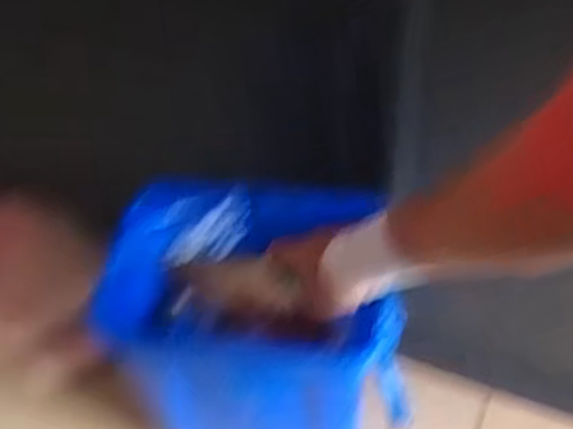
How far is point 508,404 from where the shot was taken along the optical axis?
1328 mm

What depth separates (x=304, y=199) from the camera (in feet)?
3.658

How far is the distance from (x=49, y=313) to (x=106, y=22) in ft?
1.640

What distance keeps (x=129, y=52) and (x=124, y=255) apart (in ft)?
1.150

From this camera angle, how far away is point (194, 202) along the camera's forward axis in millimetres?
1102

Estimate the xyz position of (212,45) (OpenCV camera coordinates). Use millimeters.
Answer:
(-117, -267, 1273)

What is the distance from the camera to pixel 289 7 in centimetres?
123.4

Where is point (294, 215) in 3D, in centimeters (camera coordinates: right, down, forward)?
(1.1, 0.1, 111.5)

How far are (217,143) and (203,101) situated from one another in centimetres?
13.6

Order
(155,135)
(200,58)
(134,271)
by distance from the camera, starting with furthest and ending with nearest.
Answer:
1. (155,135)
2. (200,58)
3. (134,271)

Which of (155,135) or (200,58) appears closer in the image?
(200,58)

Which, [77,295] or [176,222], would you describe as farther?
[77,295]

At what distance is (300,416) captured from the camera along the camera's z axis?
115.4 cm

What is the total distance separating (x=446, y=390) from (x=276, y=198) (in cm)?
47.3

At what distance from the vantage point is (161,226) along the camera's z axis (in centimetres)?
108.8

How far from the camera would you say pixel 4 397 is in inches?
52.79

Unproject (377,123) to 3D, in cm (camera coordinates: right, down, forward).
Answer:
(17.7, -17.9, 156.5)

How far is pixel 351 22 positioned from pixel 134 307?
588 millimetres

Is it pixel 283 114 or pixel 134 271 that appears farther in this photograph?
pixel 283 114

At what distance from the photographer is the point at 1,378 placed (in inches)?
52.90

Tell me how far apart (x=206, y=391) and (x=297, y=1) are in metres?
0.593

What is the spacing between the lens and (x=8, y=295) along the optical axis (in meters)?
1.341

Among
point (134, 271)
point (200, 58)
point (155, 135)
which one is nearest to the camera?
point (134, 271)
